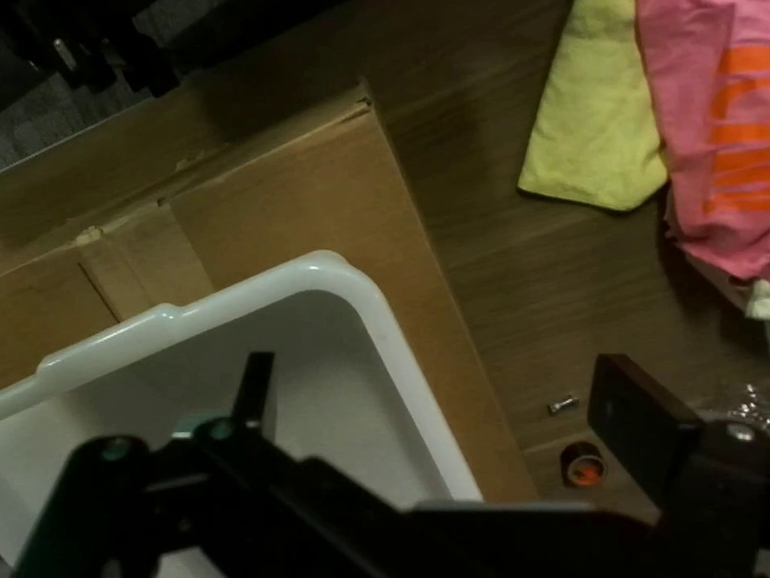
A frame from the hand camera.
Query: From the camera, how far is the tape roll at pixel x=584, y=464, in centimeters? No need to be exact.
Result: Approximately 71cm.
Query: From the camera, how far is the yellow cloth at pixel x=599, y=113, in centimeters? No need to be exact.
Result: Approximately 56cm.
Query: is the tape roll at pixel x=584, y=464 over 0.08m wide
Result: No.
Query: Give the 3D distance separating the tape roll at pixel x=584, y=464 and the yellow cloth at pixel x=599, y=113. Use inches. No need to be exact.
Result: Approximately 16in.
